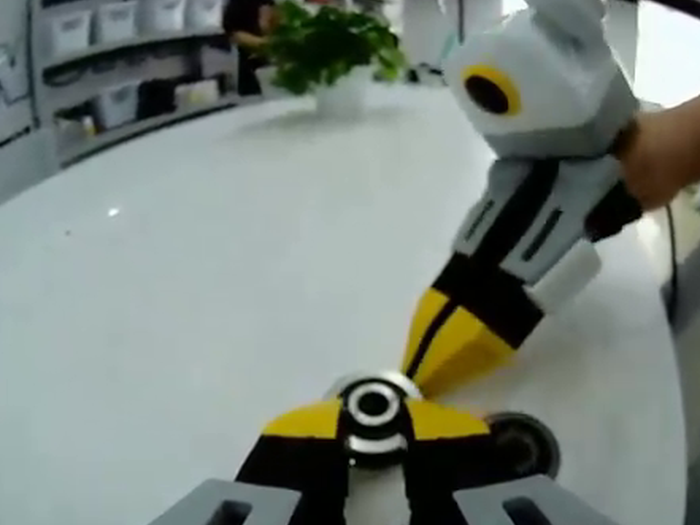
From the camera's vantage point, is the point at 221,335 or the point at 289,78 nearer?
the point at 221,335

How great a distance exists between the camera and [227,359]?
0.172 meters

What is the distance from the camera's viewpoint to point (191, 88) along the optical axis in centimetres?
200.6

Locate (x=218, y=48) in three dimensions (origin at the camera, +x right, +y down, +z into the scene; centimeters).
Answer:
(-111.3, -173.9, 222.0)

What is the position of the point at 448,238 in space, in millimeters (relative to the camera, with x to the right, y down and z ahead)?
(81, -19, 269)

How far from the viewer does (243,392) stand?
15.4 centimetres

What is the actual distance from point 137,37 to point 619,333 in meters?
2.298

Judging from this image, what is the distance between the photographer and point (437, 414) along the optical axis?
9.7cm

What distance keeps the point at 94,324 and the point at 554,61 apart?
0.995 ft

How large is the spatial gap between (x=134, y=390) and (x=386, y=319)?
0.501 ft

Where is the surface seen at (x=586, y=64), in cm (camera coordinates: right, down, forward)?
(9.2, -7.7, 9.0)

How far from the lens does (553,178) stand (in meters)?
0.137

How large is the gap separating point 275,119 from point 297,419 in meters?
0.820

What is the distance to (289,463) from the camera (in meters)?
0.072

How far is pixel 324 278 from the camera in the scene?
0.231 meters

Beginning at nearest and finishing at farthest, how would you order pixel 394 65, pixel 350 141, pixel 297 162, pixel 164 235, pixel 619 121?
pixel 619 121 → pixel 164 235 → pixel 297 162 → pixel 350 141 → pixel 394 65

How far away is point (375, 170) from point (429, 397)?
0.326 metres

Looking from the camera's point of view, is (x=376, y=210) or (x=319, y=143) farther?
(x=319, y=143)

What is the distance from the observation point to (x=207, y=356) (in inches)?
6.82

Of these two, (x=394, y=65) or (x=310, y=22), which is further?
(x=394, y=65)

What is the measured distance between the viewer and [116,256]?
0.267 m

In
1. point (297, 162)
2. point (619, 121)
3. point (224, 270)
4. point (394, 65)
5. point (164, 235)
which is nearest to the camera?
point (619, 121)

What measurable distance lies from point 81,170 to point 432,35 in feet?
14.422
